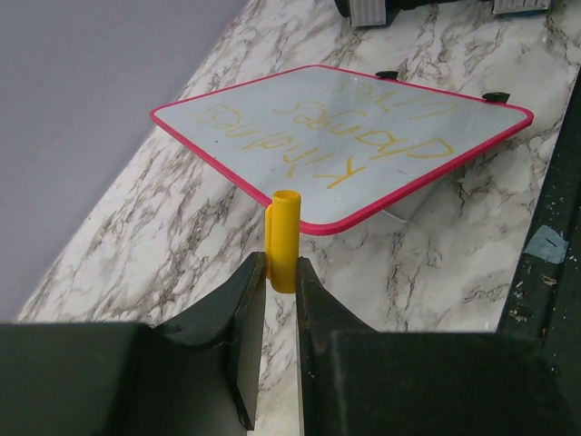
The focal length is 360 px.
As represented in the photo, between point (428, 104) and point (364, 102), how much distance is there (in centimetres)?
6.9

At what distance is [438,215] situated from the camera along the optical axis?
373 millimetres

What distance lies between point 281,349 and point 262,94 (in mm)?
316

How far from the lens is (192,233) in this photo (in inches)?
21.03

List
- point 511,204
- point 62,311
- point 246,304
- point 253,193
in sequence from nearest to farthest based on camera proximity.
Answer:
point 246,304 < point 253,193 < point 511,204 < point 62,311

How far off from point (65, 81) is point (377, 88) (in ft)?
1.818

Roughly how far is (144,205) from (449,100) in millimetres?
508

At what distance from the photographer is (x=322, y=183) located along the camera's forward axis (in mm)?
269

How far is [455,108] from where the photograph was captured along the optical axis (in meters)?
0.366

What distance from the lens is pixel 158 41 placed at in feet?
2.441

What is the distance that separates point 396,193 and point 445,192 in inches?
6.48

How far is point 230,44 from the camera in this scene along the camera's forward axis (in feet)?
2.628

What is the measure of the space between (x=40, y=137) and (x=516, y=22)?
2.505 ft

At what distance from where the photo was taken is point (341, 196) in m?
0.252

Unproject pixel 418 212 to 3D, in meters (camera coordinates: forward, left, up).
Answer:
(0.386, -0.136, 0.011)

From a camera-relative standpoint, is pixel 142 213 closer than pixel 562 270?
No

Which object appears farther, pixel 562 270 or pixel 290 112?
pixel 290 112

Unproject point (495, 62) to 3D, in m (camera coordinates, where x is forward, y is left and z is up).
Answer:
(0.441, -0.254, 0.201)

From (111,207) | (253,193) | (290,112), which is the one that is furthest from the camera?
(111,207)

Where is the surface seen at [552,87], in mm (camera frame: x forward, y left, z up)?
(387, -286, 148)

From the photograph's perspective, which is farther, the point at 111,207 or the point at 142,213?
the point at 111,207

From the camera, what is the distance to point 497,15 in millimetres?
478

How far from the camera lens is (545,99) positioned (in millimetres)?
384
